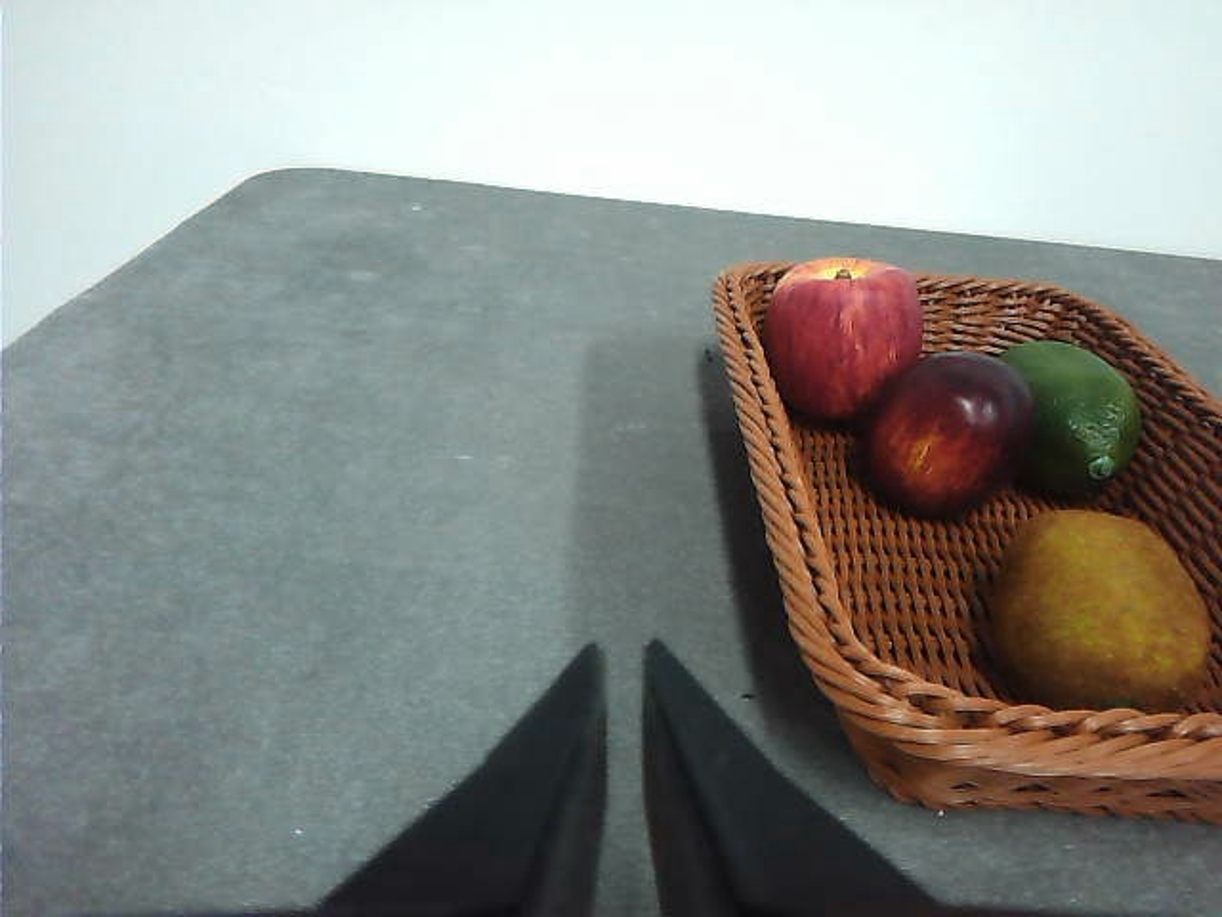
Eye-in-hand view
**If the red apple were pushed straight toward the yellow-brown fruit, which way would it move from the camera's view, left or right?**
right

**Which side of the green fruit at (1074,409) would I tap, right or left as seen in the image, to move it closer to the red apple?**
right

**Which way should the green fruit at (1074,409) be pushed to move it toward the middle of the photo, right or left?**
left

**If the yellow-brown fruit and the red apple were towed in a line straight toward the camera, would the red apple be in front?**
no

**Sorting by position in the frame with the highest in the image listed first, which of the yellow-brown fruit or the dark purple-red fruit at (949,430) comes first?**
the dark purple-red fruit

